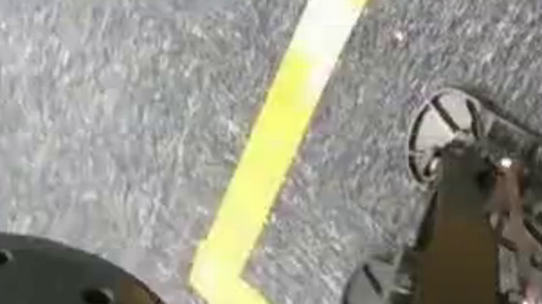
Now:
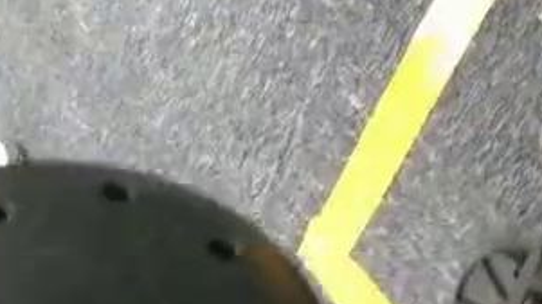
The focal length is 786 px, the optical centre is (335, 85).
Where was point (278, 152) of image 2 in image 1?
[161, 181]
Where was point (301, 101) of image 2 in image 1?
[180, 130]
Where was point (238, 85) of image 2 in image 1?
[116, 119]
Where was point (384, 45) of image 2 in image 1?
[255, 71]
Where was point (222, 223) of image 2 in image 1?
[96, 273]
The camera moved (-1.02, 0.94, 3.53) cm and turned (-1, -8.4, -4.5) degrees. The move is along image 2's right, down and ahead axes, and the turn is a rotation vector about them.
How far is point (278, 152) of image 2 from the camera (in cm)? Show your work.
Match in image 1: (161, 181)
Lens distortion: small
With the camera's turn undone = (161, 181) rotated by (1, 8.4, 4.5) degrees = (273, 156)
Parallax in x = 273 - 278 = -5 px, too small to triangulate
Depth ~ 90.1 cm
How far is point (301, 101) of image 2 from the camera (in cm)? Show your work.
Match in image 1: (180, 130)
Lens distortion: small
With the camera's turn undone = (180, 130) rotated by (1, 8.4, 4.5) degrees = (295, 108)
Parallax in y = 108 - 101 = 7 px, too small to triangulate
Depth ~ 87.2 cm
